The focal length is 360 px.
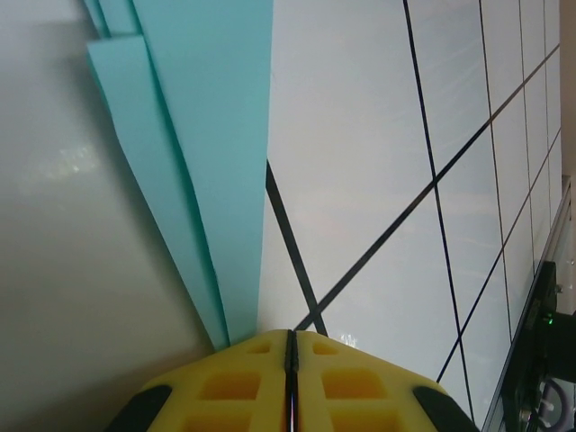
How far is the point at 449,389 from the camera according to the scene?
202 mm

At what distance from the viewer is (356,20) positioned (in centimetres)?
12.1

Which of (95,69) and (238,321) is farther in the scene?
(238,321)

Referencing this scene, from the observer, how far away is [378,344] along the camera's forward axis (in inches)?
5.56

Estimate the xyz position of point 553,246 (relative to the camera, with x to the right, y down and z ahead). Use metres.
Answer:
(0.337, 0.035, 0.445)

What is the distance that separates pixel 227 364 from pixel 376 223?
0.275 ft

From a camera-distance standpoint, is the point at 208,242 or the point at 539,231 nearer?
the point at 208,242

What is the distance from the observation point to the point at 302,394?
0.199 feet

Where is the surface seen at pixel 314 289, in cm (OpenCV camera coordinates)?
(0.9, 2.2, 11.1)

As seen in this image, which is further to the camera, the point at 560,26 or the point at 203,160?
the point at 560,26

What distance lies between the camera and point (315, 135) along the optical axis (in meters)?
0.11

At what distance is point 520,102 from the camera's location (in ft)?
0.95

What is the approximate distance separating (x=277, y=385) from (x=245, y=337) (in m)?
0.03

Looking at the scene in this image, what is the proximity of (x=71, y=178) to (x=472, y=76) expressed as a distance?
0.22 metres

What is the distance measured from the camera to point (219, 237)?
0.266ft

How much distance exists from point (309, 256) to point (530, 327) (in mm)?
333

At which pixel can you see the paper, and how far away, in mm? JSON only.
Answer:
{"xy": [208, 134], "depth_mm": 77}

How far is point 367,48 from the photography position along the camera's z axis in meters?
0.13
